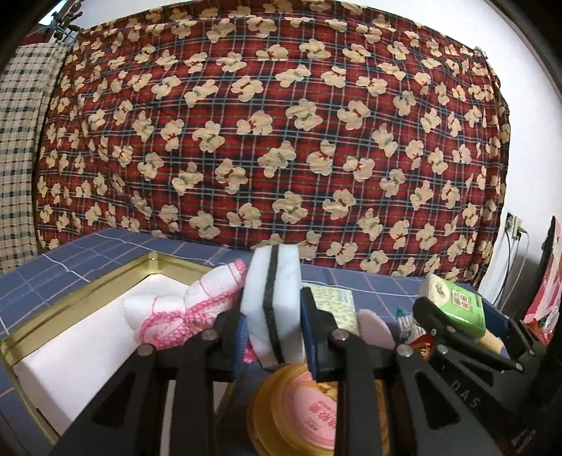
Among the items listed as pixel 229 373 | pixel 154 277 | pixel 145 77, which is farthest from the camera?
pixel 145 77

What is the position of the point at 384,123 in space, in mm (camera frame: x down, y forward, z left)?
(-265, 389, -250)

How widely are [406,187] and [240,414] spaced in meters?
0.54

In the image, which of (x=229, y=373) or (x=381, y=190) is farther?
(x=381, y=190)

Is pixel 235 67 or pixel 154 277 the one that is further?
pixel 235 67

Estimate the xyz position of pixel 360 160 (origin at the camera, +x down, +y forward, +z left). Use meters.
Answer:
(-0.175, 0.423, -0.188)

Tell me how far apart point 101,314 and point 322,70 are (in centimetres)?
60.1

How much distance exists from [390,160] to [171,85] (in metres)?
0.55

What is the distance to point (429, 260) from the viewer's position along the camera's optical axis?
49.1 centimetres

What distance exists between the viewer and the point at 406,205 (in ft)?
1.51

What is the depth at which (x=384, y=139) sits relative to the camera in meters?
0.41

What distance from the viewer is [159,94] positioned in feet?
1.21

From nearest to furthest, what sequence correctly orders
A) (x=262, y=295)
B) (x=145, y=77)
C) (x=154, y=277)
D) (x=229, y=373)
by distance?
1. (x=229, y=373)
2. (x=262, y=295)
3. (x=154, y=277)
4. (x=145, y=77)

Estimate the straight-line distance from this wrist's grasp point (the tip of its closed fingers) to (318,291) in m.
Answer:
0.15

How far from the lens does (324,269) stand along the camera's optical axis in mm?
477

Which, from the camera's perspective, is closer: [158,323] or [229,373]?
[229,373]

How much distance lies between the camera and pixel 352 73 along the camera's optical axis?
35.9cm

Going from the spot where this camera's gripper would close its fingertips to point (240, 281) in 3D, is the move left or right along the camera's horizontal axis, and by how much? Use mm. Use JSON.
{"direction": "left", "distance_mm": 20}

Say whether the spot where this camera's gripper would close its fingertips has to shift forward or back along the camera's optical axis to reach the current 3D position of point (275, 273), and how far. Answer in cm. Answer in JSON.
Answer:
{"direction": "back", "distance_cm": 2.2}

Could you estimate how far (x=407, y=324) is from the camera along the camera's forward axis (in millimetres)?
239

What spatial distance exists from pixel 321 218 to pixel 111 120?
62.1 centimetres

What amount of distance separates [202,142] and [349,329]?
430 mm

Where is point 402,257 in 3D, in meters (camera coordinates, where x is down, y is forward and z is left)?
(0.048, 0.498, -0.340)

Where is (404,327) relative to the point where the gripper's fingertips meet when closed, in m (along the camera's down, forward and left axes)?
(0.086, 0.110, -0.180)

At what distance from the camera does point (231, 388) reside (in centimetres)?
12.0

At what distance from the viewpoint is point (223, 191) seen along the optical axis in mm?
447
